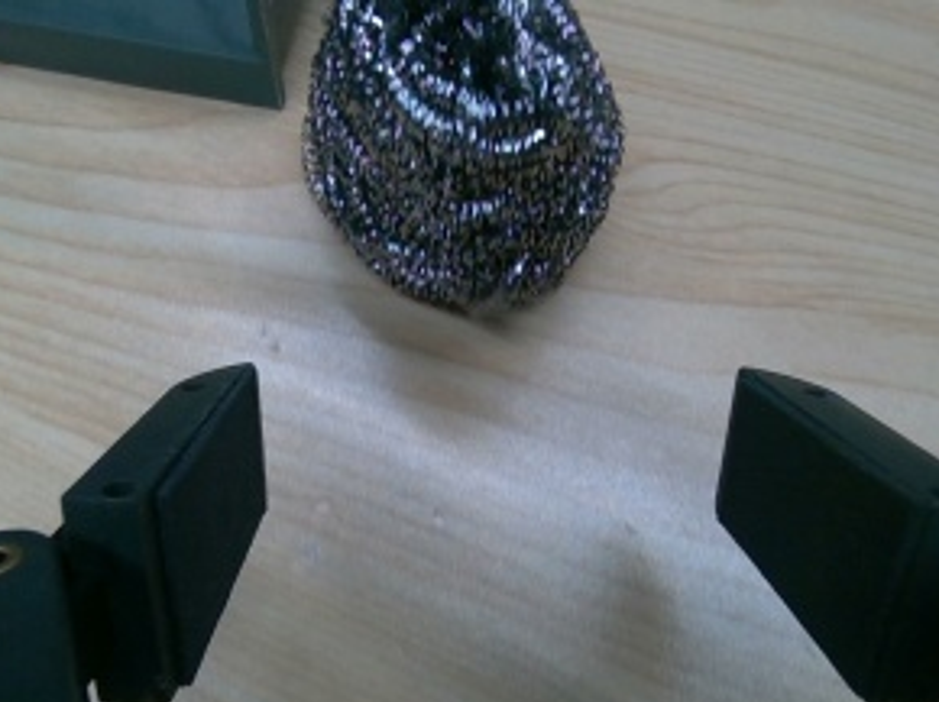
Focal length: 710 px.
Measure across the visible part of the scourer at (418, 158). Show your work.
Physical size ~ 5.9 cm
Endpoints: (302, 158), (620, 158)
Size in the image = 620 - 302 = 318 px
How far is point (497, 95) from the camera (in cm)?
10.8
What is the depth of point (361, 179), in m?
0.122
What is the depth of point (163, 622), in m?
0.067
